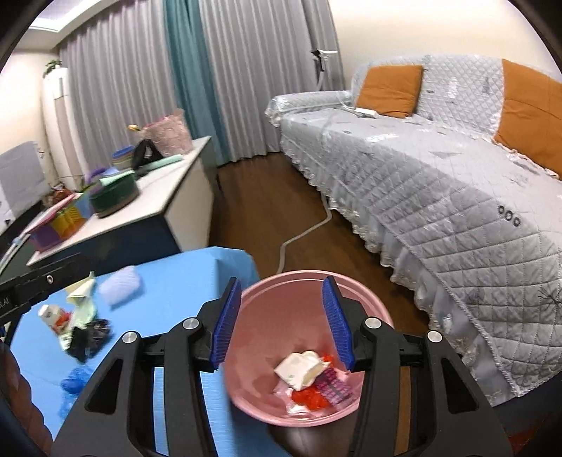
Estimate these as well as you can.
Prompt: Please tell me the depth of point [457, 270] as seen from the camera. Tell me briefly.
Response: It's 31.8 cm away.

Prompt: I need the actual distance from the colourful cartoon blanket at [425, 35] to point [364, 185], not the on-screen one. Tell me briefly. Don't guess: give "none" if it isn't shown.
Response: none

Prompt: How far does point [228, 127] lie from the point of view of this shot? Tell me briefly.
Response: Its depth is about 193.2 cm.

Prompt: Locate the pink bin and estimate the distance from the camera (centimeters). Don't guess: give "none" if it isn't shown.
Response: [372, 299], 28.9 cm

